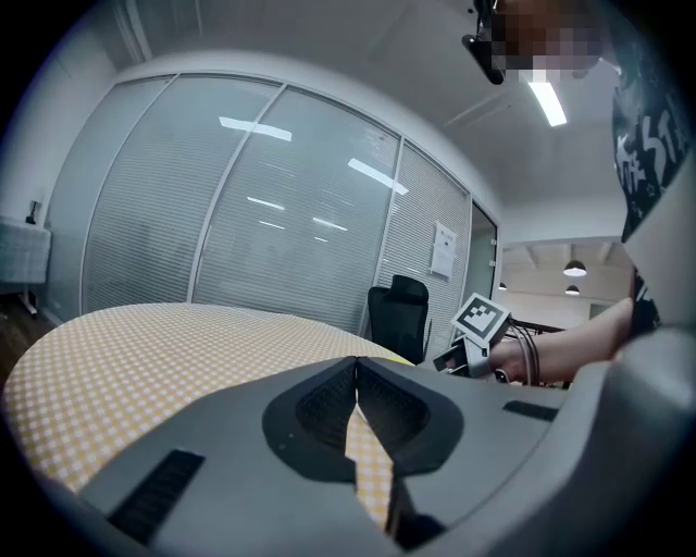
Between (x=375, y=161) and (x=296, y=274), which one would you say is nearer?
(x=296, y=274)

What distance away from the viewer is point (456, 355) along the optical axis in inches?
8.09

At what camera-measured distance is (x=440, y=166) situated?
1.394 metres

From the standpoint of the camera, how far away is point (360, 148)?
41.57 inches

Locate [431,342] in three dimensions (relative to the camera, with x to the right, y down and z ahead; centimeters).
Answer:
(76.0, 60.8, 140.7)

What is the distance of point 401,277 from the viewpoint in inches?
40.51

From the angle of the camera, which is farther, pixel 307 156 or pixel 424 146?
pixel 424 146

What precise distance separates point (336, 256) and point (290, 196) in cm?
46.2

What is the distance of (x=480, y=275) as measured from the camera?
1.854 meters

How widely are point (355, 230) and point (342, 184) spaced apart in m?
0.327

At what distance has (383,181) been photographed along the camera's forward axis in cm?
113.9

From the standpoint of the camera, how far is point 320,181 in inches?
37.60

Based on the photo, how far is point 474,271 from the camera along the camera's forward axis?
5.845 feet

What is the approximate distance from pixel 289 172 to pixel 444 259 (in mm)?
1452

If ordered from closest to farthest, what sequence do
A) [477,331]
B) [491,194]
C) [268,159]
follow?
[477,331] < [268,159] < [491,194]

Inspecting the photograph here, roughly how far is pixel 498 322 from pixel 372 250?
0.977m

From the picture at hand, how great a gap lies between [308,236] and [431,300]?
115.6 cm

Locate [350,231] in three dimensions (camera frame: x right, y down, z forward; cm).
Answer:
(-0.1, -30.8, 105.1)

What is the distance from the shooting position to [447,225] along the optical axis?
4.739 ft

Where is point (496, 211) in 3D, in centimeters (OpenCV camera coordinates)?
(226.8, -103.9, 195.8)

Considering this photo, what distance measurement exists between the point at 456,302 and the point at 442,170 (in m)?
1.415

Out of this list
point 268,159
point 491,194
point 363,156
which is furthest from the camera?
point 491,194
